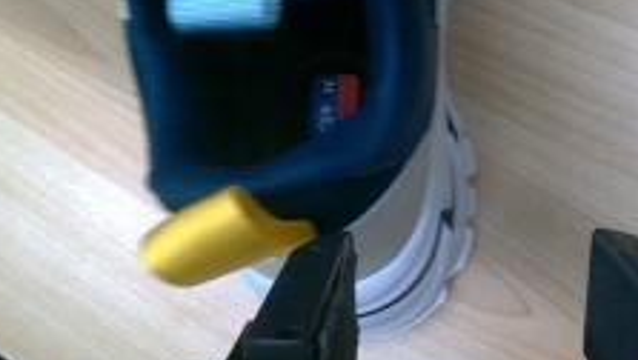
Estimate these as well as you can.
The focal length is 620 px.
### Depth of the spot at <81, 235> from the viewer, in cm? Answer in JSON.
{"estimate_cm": 25.7}

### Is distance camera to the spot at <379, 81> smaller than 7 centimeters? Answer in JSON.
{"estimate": false}

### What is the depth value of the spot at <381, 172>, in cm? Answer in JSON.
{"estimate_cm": 14.1}

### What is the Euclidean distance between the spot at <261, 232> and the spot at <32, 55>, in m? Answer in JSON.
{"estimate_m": 0.200}

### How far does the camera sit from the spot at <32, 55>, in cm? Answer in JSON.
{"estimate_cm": 27.5}

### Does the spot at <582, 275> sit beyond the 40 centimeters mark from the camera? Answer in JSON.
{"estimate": false}

